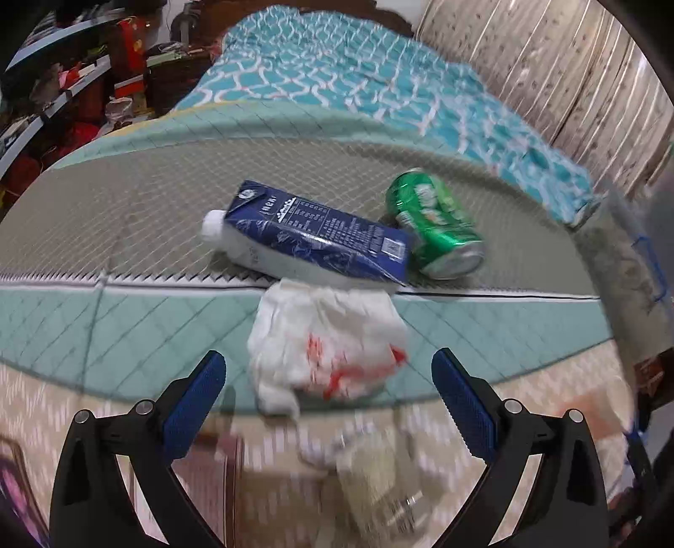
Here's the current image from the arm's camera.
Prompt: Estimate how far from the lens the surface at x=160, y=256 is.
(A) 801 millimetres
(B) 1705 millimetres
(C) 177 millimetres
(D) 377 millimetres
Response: C

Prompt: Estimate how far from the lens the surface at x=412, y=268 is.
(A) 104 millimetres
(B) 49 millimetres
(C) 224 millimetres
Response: C

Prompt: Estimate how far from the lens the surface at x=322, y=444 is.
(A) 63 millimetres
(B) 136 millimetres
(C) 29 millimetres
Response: B

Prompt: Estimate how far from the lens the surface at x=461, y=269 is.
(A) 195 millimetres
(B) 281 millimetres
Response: A

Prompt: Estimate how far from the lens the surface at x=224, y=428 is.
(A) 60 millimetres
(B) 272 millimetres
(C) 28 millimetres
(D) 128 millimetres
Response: D

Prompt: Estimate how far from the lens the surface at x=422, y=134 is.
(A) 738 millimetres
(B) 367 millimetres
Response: B

